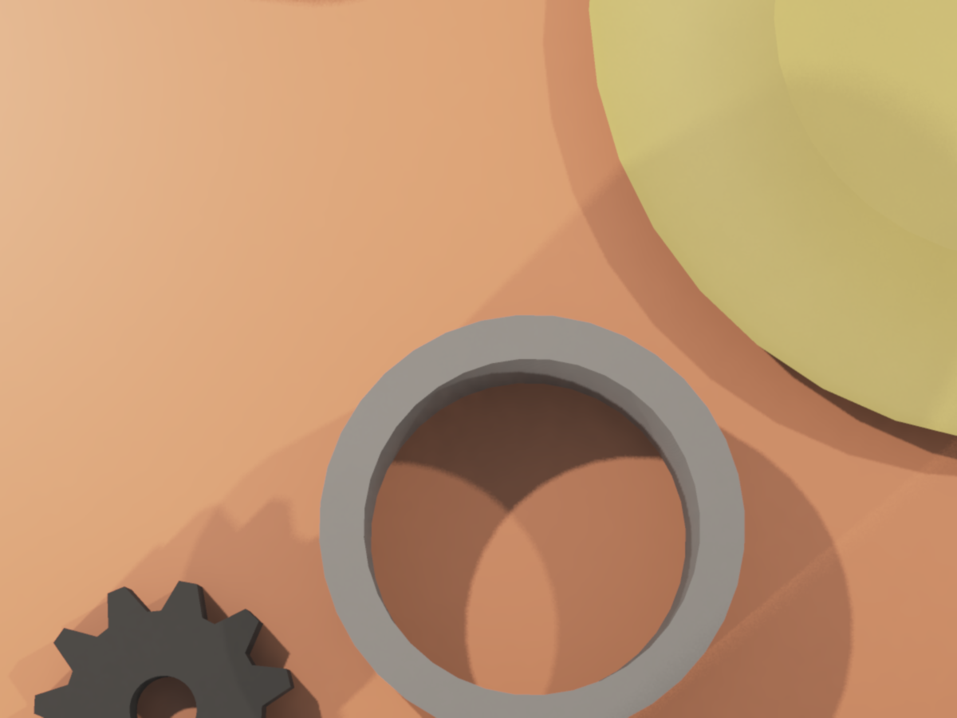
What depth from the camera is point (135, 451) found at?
0.73 m

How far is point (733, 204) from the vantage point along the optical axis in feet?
2.39

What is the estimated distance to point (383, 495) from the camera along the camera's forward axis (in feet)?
2.40

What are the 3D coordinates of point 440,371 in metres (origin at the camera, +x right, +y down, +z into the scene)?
(-0.009, 0.003, 0.688)

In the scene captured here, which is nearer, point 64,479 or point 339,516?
point 339,516

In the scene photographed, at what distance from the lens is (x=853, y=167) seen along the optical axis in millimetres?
739

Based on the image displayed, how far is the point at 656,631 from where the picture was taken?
0.73 metres

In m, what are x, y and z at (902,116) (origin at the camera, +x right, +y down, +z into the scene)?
(0.103, -0.059, 0.740)

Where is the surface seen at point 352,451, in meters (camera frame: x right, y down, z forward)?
(-0.028, 0.021, 0.686)

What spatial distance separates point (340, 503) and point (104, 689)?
0.253 feet

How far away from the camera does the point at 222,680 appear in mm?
712

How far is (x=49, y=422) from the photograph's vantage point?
2.411ft

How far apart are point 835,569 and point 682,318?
0.233 ft

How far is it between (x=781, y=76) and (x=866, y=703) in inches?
6.04

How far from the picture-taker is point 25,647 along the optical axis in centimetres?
72.8

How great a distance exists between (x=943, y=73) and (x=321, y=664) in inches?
8.22

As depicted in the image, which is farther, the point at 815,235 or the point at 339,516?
the point at 815,235

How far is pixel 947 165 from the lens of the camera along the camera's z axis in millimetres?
739

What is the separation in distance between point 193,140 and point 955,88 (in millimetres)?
187

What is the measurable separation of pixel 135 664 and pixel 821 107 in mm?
214

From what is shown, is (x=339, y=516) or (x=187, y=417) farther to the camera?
(x=187, y=417)
